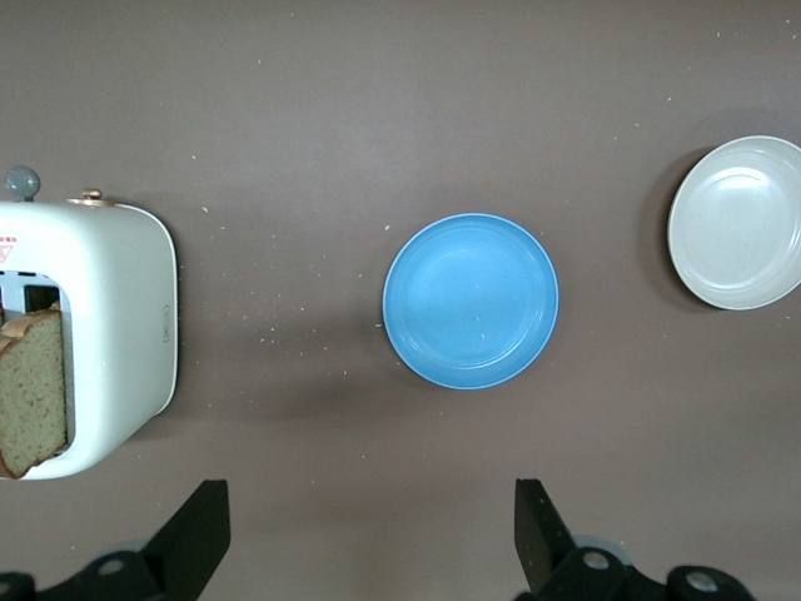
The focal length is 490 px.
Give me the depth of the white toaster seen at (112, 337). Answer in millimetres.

389 mm

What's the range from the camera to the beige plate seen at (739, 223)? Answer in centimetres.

56.7 cm

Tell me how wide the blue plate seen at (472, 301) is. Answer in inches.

7.9 in

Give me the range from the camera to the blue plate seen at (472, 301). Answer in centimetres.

55.7 cm

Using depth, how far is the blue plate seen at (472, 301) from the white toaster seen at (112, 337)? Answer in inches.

14.1 in

